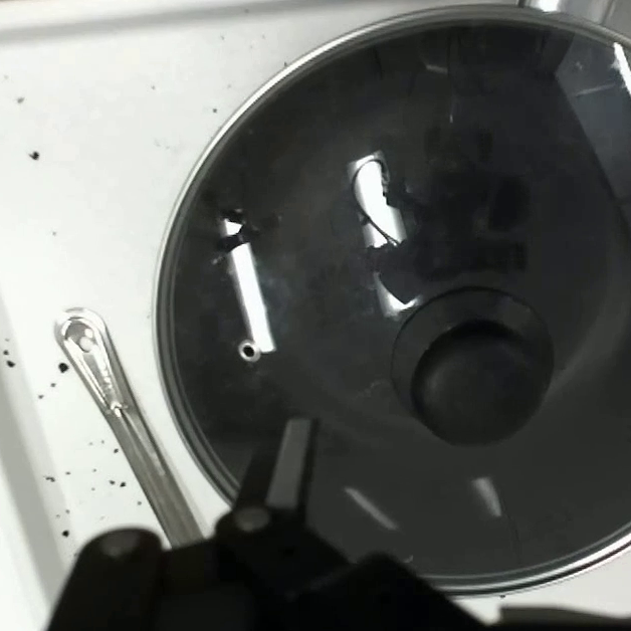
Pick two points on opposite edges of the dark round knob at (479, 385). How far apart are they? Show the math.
Real span ~ 4.0 cm
Edge pixels: (428, 349), (527, 419)
Apparent span = sqrt((527 - 428)**2 + (419 - 349)**2) = 121 px
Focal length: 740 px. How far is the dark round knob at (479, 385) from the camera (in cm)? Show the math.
Depth = focal length * real span / apparent span = 740 * 4.0 / 121 = 24.5 cm
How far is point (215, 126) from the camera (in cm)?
38.9
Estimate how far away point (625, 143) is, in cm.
30.0
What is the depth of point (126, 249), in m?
0.414
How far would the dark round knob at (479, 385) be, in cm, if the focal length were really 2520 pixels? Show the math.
Depth = focal length * real span / apparent span = 2520 * 4.0 / 121 = 83.3 cm
